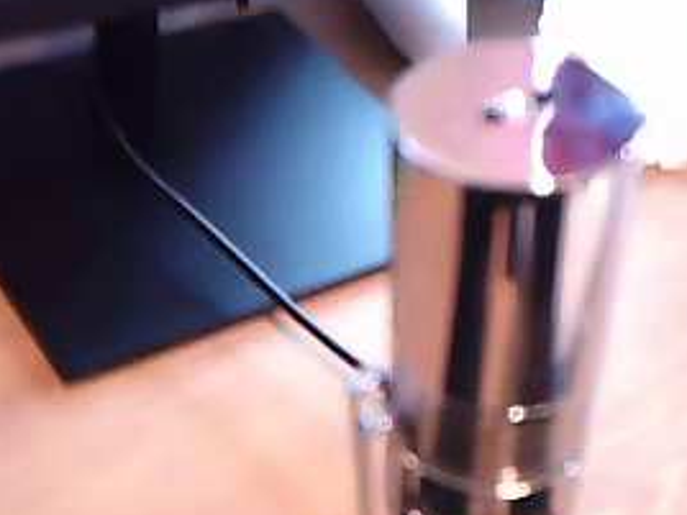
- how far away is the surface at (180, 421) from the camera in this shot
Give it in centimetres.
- 37.7 centimetres.
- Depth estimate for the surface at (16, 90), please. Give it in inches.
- 19.6 inches.
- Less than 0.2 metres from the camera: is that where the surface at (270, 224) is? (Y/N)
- N.
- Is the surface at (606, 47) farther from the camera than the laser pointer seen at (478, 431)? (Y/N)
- Y.
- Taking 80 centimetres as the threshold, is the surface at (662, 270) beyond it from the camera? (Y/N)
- N.
